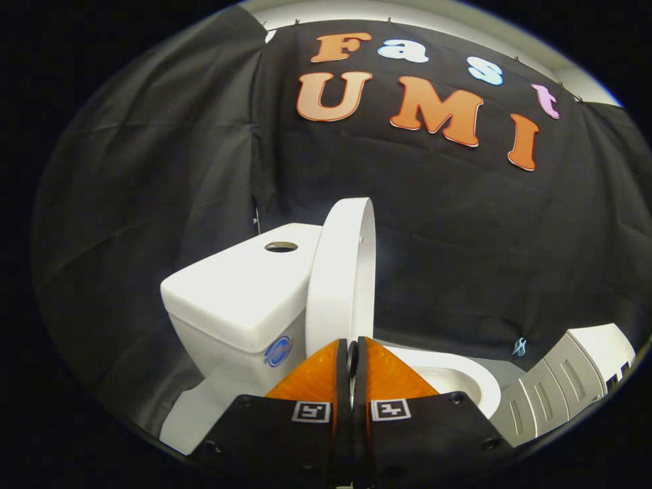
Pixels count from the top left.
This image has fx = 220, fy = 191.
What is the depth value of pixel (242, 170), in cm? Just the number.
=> 100.1
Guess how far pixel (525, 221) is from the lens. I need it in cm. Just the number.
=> 74.2
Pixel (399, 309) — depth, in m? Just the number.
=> 1.054
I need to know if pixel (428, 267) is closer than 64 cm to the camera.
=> No
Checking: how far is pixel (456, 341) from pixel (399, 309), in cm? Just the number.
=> 43.9
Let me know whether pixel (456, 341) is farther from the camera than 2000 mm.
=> No
